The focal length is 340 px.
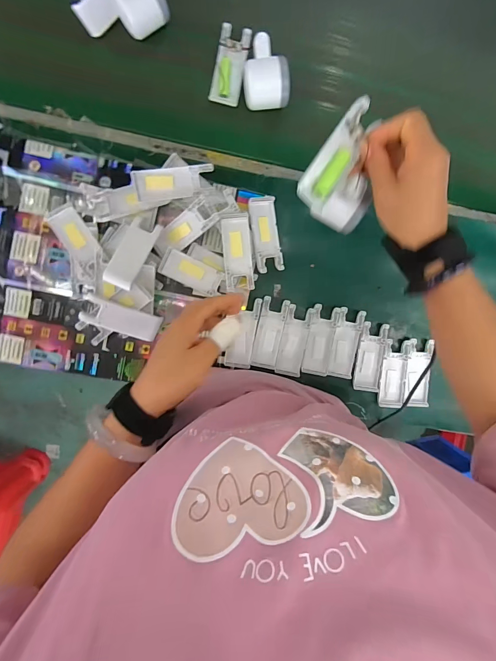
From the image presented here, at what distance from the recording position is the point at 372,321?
1.706 ft

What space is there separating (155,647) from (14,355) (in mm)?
465

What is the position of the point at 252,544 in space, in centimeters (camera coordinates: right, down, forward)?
(0.3, 11.5, 18.8)

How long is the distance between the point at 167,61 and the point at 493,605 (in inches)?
25.67

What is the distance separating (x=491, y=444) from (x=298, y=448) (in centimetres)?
18.2

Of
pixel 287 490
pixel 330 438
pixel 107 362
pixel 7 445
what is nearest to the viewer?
pixel 287 490

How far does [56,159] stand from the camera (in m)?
0.46

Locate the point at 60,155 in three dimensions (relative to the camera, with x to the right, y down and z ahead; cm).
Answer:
(-25.6, -24.2, 45.5)

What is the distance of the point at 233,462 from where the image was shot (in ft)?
0.74

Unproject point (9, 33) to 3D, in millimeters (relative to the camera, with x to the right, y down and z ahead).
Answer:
(-339, -423, 464)

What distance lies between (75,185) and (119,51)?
205mm

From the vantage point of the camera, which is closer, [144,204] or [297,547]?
[297,547]

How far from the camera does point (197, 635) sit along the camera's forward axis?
0.518 feet

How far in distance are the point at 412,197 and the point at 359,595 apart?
0.944ft

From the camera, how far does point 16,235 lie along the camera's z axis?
0.47 m

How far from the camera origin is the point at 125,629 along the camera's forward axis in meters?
0.16

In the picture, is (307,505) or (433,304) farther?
(433,304)

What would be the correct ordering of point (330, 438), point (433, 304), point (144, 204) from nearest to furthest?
point (330, 438), point (433, 304), point (144, 204)

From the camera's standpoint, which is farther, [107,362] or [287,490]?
[107,362]

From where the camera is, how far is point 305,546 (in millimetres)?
185

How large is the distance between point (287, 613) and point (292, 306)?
0.38m

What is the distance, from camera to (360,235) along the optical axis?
502 millimetres

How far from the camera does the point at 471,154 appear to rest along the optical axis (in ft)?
1.89
